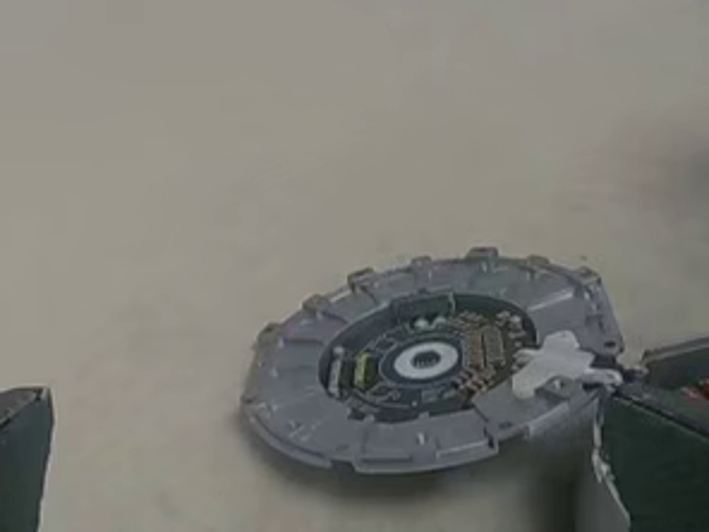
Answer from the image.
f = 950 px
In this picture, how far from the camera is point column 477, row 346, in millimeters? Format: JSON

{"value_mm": 235}

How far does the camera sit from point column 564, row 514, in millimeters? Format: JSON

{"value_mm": 211}

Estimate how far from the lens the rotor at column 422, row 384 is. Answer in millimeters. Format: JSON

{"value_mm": 225}

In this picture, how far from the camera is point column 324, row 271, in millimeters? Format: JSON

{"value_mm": 289}

